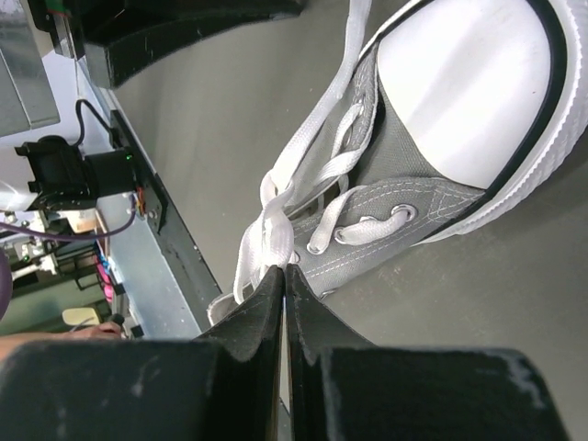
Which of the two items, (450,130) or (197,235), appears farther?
(197,235)

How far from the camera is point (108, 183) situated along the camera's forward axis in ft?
1.636

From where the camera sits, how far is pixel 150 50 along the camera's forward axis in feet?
0.554

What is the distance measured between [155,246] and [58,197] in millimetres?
167

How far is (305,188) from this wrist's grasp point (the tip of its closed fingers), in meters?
0.046

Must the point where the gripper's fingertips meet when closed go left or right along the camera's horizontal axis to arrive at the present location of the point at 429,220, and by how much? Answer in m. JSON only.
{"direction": "right", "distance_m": 0.056}

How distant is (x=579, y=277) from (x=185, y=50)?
13.65 inches

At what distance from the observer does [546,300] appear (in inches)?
6.01

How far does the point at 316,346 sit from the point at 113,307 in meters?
1.016

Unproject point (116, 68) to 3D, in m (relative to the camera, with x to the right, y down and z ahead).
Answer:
(-0.078, -0.068, 0.156)

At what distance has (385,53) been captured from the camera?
13.7cm

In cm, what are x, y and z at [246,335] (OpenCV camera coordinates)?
(-1.0, 2.5, 7.9)

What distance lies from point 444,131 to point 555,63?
0.111ft

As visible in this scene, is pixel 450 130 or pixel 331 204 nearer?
pixel 450 130

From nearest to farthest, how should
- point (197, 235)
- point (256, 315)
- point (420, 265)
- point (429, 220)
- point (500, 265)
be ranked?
point (256, 315)
point (429, 220)
point (500, 265)
point (420, 265)
point (197, 235)

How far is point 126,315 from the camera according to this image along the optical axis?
3.126 feet

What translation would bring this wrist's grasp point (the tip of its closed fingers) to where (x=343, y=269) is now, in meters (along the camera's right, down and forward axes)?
(0.027, 0.002, 0.026)

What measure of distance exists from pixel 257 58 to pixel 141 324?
30.01 inches

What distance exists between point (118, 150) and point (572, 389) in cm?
55.8

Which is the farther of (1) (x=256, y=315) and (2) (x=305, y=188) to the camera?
(2) (x=305, y=188)

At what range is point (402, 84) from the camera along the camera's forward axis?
5.06 inches

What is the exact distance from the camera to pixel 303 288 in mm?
114

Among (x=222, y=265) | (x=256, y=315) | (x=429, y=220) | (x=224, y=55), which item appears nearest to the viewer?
(x=256, y=315)

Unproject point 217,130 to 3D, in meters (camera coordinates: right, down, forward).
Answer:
(-0.071, -0.086, 0.333)

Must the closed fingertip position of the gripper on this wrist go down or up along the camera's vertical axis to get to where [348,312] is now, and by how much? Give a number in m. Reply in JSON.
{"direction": "down", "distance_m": 0.044}

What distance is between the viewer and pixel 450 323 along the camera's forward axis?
7.61 inches

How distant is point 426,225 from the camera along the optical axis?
0.142 metres
